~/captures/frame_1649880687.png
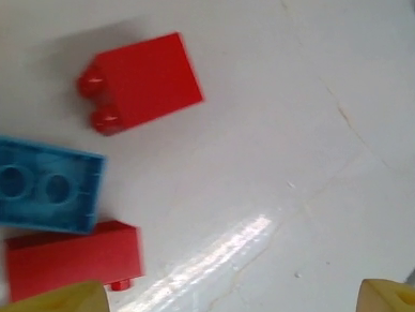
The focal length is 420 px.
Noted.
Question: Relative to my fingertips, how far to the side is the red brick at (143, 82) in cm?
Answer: 3.5 centimeters to the left.

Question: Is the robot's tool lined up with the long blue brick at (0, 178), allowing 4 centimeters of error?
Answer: Nope.

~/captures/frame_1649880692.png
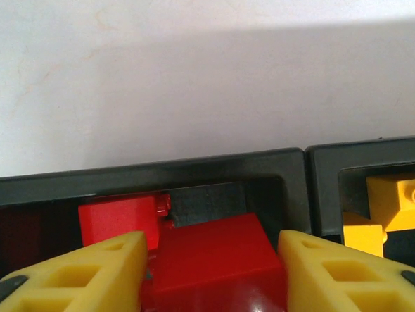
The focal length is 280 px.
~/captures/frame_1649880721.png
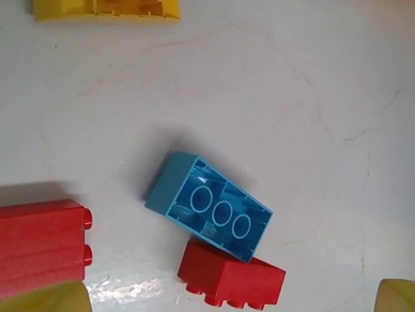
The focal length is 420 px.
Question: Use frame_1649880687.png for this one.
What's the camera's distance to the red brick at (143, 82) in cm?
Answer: ~16.9 centimeters.

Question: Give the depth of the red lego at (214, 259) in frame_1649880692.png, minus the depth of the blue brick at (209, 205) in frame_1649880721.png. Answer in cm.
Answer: -12.6 centimeters.

